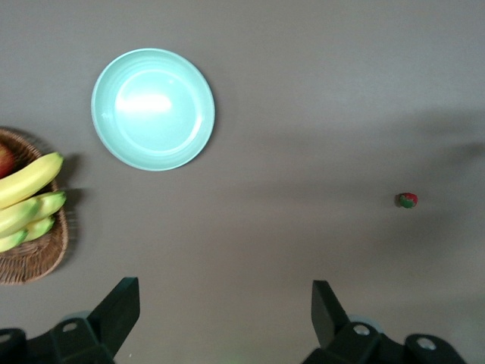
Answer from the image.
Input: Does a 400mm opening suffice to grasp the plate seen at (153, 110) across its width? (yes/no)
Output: Yes.
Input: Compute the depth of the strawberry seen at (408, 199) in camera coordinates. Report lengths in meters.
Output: 0.580
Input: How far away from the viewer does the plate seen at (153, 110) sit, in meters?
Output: 0.505
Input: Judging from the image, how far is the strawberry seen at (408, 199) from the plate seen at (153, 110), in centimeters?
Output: 51.3
